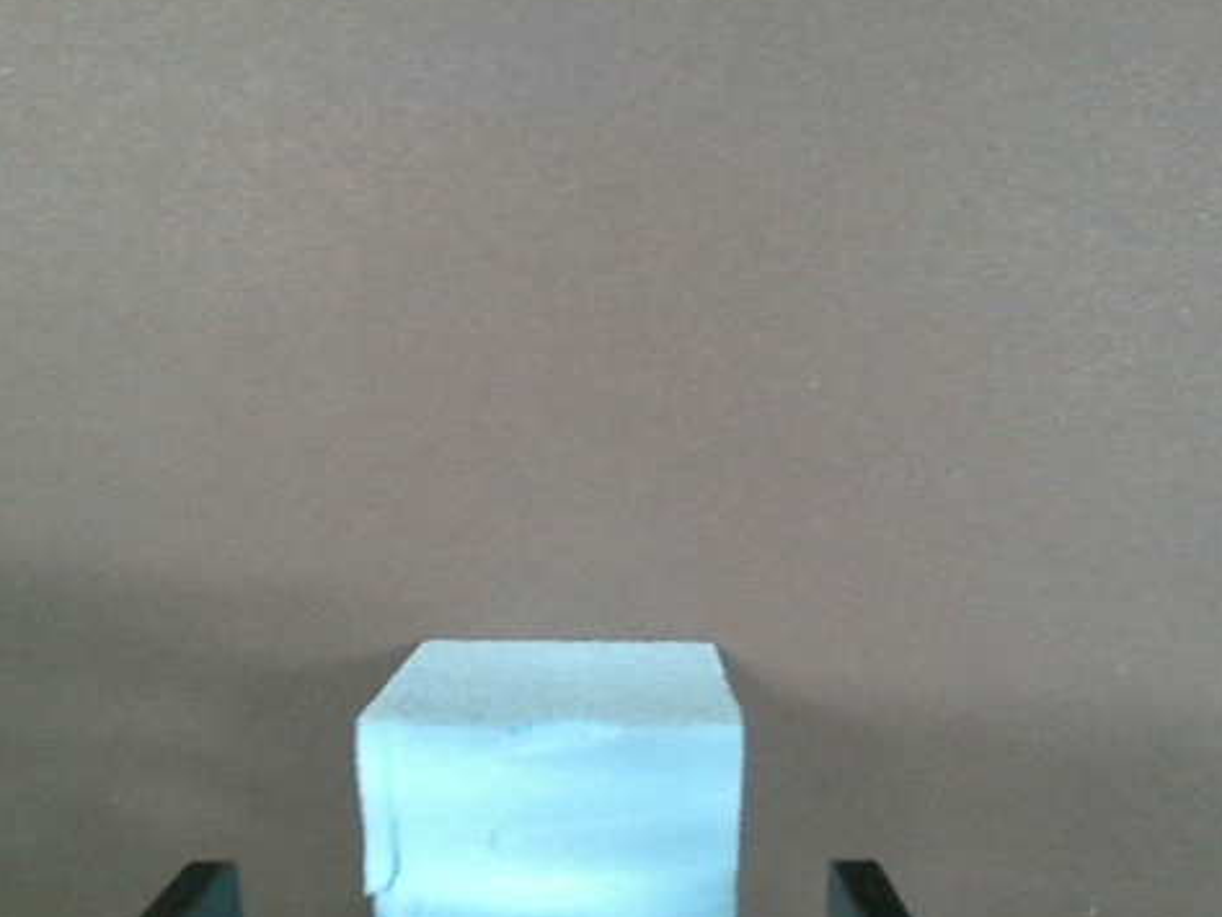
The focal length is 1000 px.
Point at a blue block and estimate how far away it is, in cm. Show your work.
Pixel: (548, 783)
Endpoints: (366, 873), (736, 877)
Apparent span = √((736 - 366)² + (877 - 873)²) = 370 px
Actual span ≈ 5.4 cm
Depth = focal length × actual span / apparent span = 1000 × 5.4 / 370 = 14.6 cm
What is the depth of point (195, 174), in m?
0.190
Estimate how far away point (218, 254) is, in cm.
19.2
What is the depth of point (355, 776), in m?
0.204
